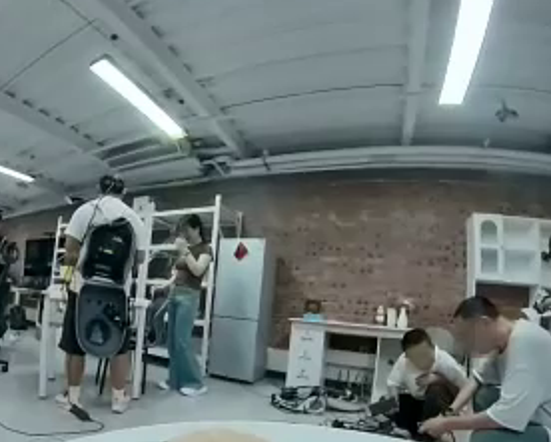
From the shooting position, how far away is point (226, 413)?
1.857 metres

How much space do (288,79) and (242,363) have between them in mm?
2776

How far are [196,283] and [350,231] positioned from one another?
1883 millimetres

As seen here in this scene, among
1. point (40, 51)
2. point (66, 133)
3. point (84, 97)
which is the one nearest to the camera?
point (40, 51)

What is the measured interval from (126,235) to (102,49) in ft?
6.065

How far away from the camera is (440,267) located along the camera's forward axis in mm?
3123

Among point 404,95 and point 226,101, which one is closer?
point 404,95

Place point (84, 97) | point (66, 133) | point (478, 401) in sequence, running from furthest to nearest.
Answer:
point (66, 133), point (84, 97), point (478, 401)

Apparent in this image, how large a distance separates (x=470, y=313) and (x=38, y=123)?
4.399 m

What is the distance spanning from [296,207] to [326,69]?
161.2 centimetres

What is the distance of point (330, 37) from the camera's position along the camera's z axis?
7.723ft

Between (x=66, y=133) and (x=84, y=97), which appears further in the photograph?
(x=66, y=133)

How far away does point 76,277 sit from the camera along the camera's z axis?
153.9cm

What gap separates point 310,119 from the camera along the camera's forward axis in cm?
342.6

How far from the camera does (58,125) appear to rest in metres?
3.282

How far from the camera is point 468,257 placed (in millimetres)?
3016

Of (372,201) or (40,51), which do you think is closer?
(40,51)

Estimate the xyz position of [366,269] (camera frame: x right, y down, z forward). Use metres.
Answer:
(1.016, 0.503, 3.321)

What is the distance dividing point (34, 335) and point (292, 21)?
5.298 meters

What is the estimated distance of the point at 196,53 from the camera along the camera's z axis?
2528 mm

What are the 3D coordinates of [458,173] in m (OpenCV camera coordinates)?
(2.097, -0.620, 3.393)

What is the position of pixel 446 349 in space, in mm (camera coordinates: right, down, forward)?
(1758, 1182, 2701)

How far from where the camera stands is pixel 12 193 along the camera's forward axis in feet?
15.384
